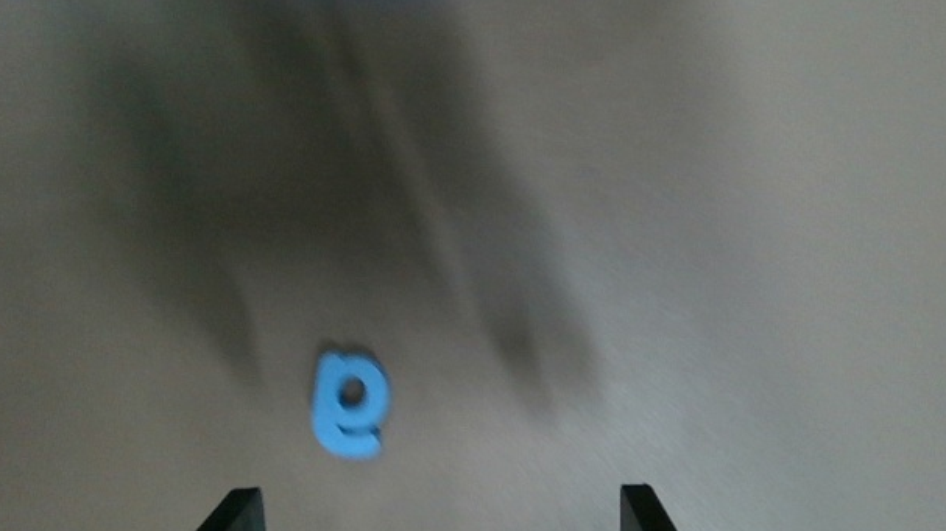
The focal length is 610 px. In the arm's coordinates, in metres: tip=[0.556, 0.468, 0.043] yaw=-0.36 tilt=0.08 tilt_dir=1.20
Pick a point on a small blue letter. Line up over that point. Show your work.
Small blue letter: pixel (349, 402)
Going straight down, the gripper lands at: (450, 442)
Error right in the image ≈ -0.034 m
Error up in the image ≈ 0.015 m
Image right, in the arm's axes = (cos(yaw), sin(yaw)) = (cos(-0.36), sin(-0.36)) = (0.936, -0.352)
Image up, in the arm's axes = (-sin(yaw), cos(yaw)) = (0.352, 0.936)
Move = error right × image right + error up × image up = -0.034 × (0.936, -0.352) + 0.015 × (0.352, 0.936) = (-0.027, 0.026) m
Target = tip + move = (0.556, 0.468) + (-0.027, 0.026) = (0.529, 0.494) m
Length of the move = √((-0.027)² + 0.026²) = 0.037 m
Lined up before moving (within 0.02 m)? 0.037 ≥ 0.02, so no
